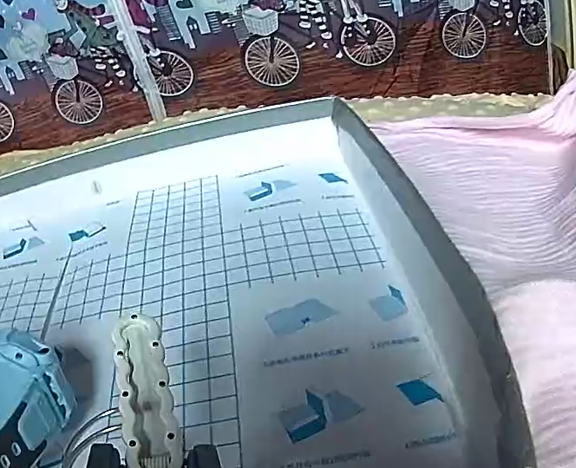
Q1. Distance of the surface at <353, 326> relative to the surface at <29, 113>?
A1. Approximately 928 millimeters.

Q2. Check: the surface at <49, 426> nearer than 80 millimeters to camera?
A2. No.

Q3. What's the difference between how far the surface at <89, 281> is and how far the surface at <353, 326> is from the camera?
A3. Something like 45 millimeters.

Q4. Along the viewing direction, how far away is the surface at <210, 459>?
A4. Somewhere near 103 millimeters.

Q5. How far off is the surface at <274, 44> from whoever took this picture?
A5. Maybe 867 millimeters.

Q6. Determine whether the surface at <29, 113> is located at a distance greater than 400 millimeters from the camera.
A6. Yes.

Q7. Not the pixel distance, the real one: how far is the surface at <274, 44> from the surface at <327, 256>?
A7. I'd say 715 millimeters.

